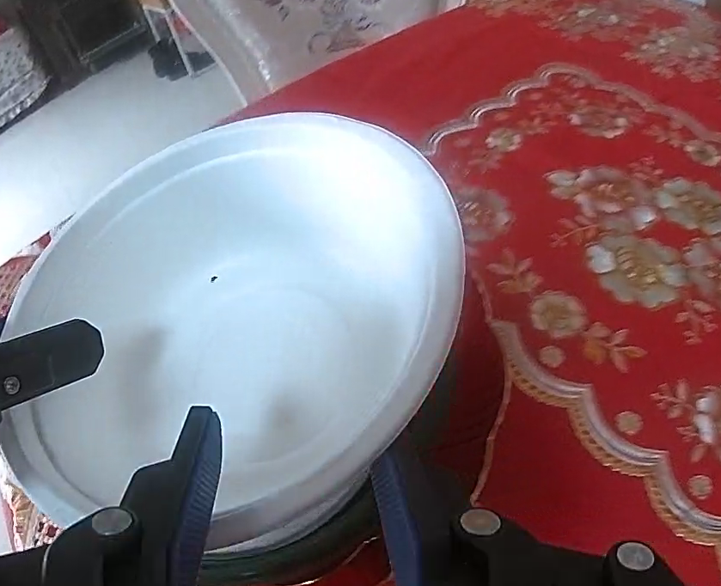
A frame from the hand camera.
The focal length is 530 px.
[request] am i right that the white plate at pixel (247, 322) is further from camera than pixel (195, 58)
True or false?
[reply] False.
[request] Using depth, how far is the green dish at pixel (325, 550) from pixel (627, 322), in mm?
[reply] 189 mm.
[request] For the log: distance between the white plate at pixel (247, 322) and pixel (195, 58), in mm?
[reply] 2578 mm.
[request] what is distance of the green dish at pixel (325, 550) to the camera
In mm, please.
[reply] 152 mm.
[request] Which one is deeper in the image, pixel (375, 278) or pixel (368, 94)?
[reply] Pixel (368, 94).
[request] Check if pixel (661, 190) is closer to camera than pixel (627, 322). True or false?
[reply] False.
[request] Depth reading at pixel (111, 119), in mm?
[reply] 2267 mm.
